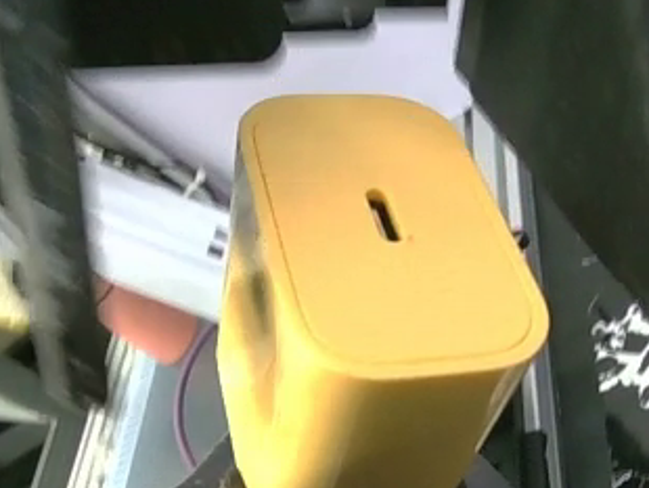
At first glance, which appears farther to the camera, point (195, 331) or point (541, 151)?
point (195, 331)

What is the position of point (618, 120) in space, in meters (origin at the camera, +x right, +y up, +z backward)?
(0.033, 0.014, -0.093)

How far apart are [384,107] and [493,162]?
0.585m

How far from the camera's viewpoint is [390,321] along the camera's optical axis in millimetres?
76

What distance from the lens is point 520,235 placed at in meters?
0.590

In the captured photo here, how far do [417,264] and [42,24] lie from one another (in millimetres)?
42

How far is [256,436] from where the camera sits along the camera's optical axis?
0.096 m

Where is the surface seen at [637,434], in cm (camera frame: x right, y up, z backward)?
(17.3, -10.5, -43.7)

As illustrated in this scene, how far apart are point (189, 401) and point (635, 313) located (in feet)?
1.513

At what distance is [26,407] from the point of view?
2.349 m

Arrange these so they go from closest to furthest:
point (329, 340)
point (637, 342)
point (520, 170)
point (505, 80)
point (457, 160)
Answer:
point (329, 340), point (457, 160), point (505, 80), point (637, 342), point (520, 170)

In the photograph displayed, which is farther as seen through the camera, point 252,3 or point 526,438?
point 526,438

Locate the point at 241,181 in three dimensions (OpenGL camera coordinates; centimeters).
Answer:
(-0.9, 0.7, -9.5)

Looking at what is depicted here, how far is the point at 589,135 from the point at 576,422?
16.00 inches

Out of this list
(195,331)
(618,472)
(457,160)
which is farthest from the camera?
(195,331)

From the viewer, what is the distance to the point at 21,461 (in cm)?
254.5

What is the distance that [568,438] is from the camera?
0.469m

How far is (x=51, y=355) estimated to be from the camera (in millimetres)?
74

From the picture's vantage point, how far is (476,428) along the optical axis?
8.5 cm

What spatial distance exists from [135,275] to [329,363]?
0.380 m

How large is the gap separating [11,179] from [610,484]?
422 mm

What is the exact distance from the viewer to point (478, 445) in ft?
0.294

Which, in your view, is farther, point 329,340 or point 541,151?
point 541,151
